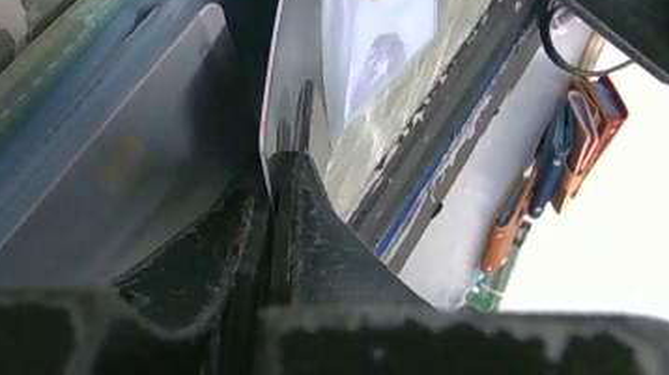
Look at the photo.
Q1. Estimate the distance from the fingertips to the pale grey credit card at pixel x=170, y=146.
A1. 1.2in

